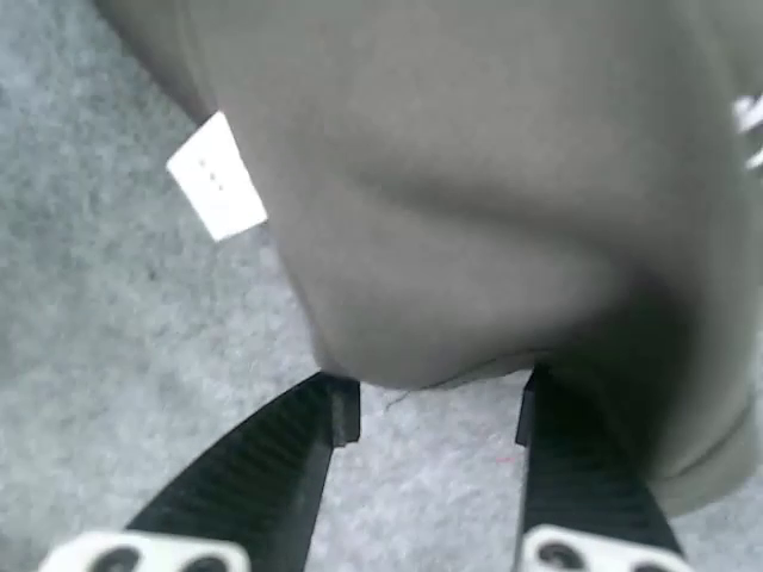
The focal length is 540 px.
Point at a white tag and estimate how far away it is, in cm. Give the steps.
Position in the image: (208, 167)
Endpoints: (193, 134), (235, 234)
Span in pixels = √((235 - 193)² + (234 - 134)²) = 108 px
Actual span ≈ 2.5 cm
Depth = focal length · actual span / span in pixels = 540 · 2.5 / 108 = 12.5 cm
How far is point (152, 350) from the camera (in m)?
0.152
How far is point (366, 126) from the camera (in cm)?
11.4
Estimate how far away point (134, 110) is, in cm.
12.1
